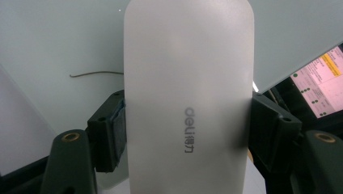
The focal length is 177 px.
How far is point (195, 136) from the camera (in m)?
0.089
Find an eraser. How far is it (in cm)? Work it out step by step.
Location: (188, 60)
Endpoints: (125, 97), (252, 97)
Apparent span = 252 - 125 = 127 px
Physical span ≈ 6.3 cm
Depth = focal length × physical span / apparent span = 177 × 6.3 / 127 = 8.8 cm
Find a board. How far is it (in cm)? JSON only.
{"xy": [60, 39], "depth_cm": 11.6}
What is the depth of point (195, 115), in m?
0.088
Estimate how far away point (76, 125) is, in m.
0.123
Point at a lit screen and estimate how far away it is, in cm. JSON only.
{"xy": [320, 85], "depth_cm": 128.8}
